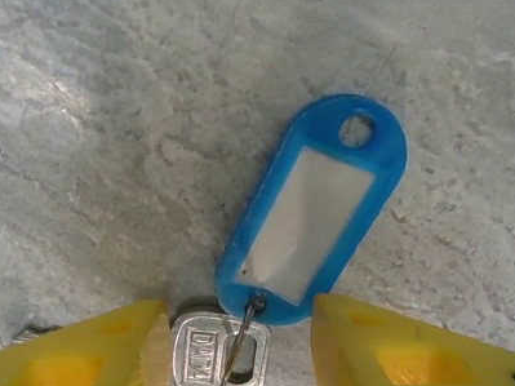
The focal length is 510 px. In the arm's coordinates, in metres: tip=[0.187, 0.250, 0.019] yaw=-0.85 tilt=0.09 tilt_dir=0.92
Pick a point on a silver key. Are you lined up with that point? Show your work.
Silver key: at (209, 360)
Spot straight below the gripper: (242, 301)
Error right in the picture ≈ -0.007 m
Error up in the picture ≈ -0.017 m
Picture right, in the arm's axes = (cos(yaw), sin(yaw)) = (cos(-0.85), sin(-0.85)) = (0.660, -0.751)
Picture up, in the arm's axes = (-sin(yaw), cos(yaw)) = (0.751, 0.660)
Move = error right · picture right + error up · picture up = -0.007 · (0.660, -0.751) + (-0.017) · (0.751, 0.660) = (-0.017, -0.006) m
Target = tip + move = (0.187, 0.250) + (-0.017, -0.006) = (0.170, 0.244) m
Length of the move = √((-0.017)² + (-0.006)²) = 0.018 m
Lined up (within 0.02 m)? 0.018 < 0.02, so yes
